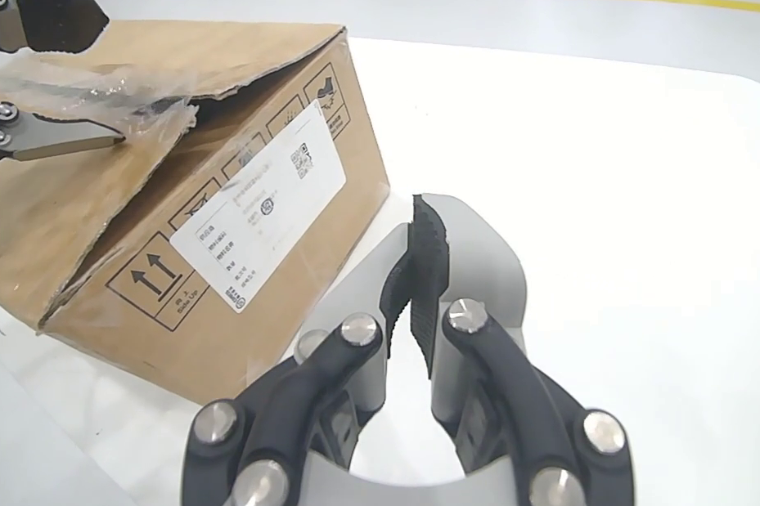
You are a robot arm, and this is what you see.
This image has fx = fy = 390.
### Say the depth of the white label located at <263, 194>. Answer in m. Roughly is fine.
Looks like 0.24 m.

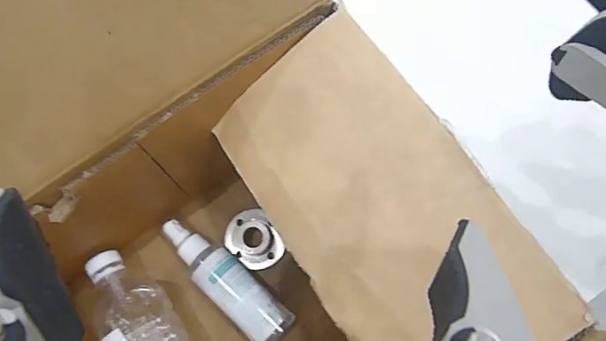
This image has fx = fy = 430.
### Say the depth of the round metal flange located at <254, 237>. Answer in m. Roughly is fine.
Looks like 0.40 m.

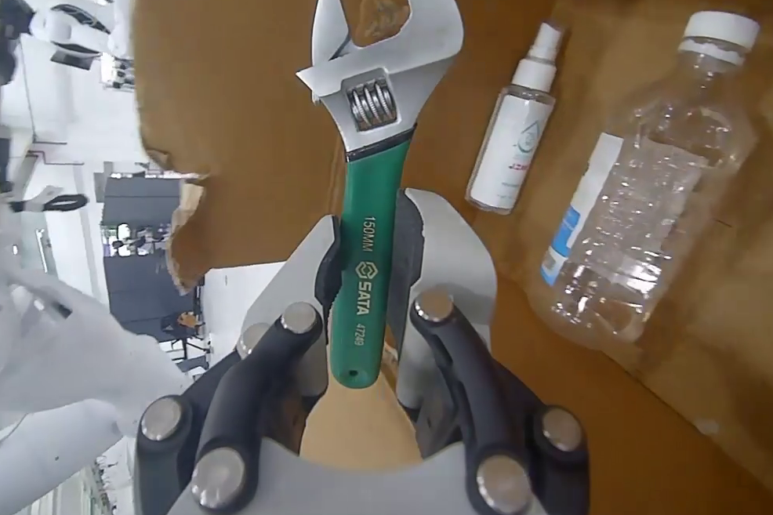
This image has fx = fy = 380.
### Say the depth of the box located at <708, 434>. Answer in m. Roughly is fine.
Looks like 0.20 m.

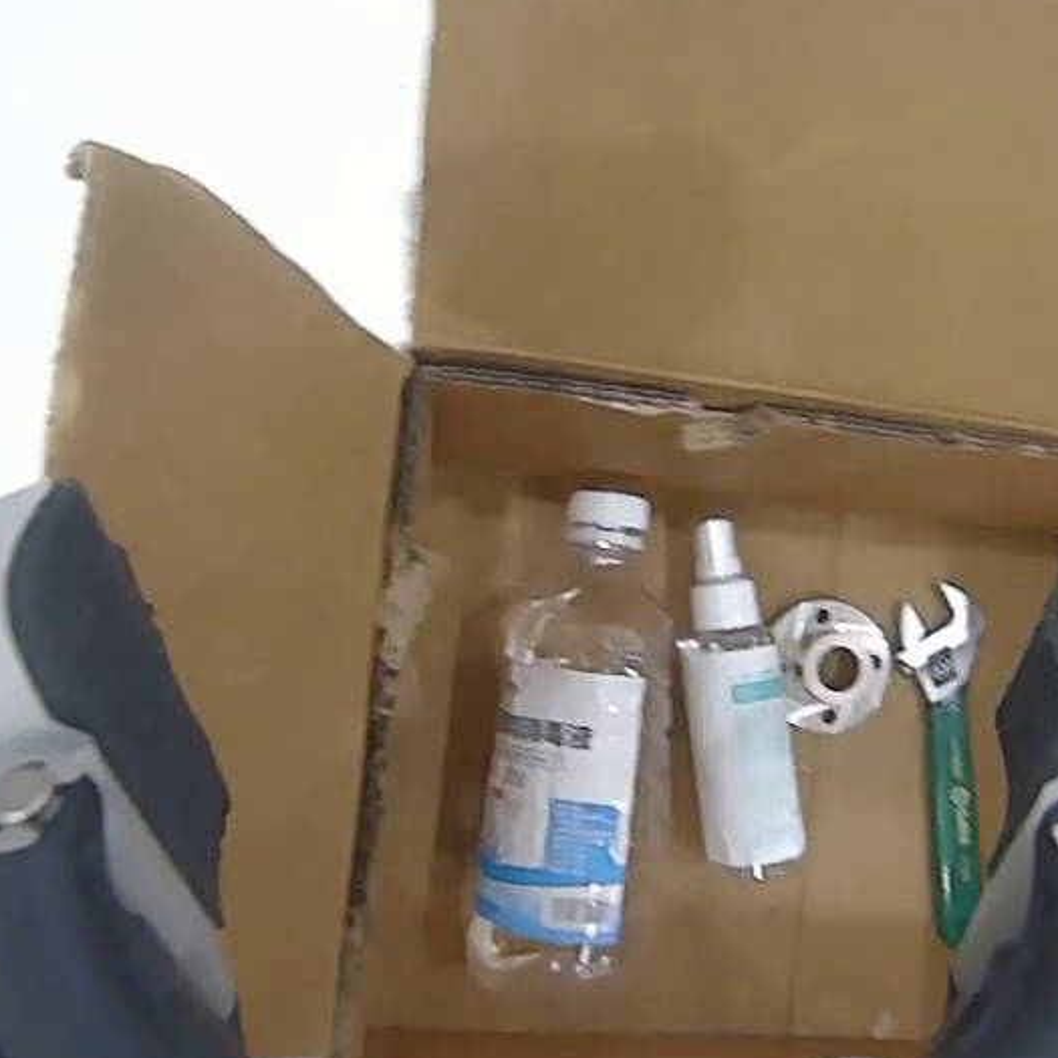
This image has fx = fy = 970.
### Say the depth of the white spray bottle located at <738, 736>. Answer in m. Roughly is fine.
Looks like 0.37 m.

